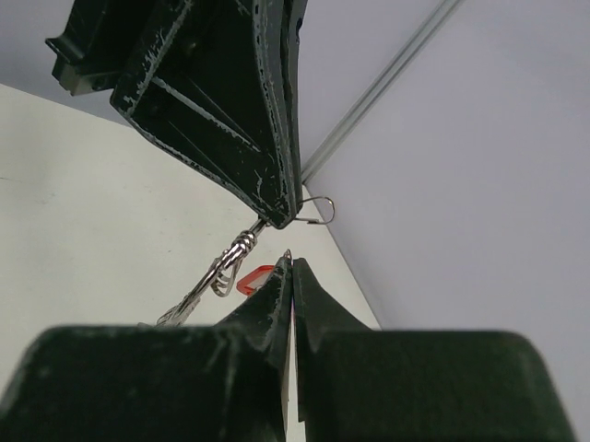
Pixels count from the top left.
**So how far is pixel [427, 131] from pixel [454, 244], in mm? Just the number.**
255

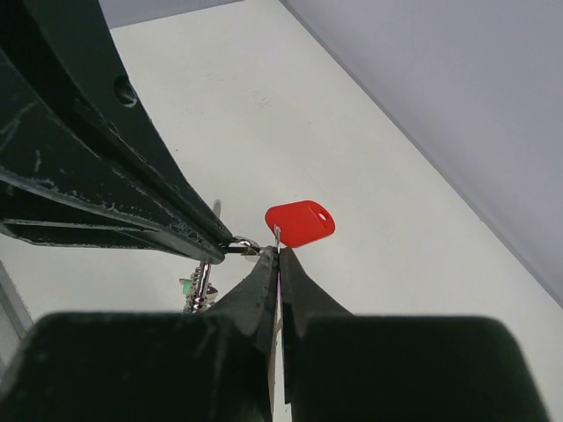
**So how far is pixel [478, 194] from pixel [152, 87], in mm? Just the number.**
651

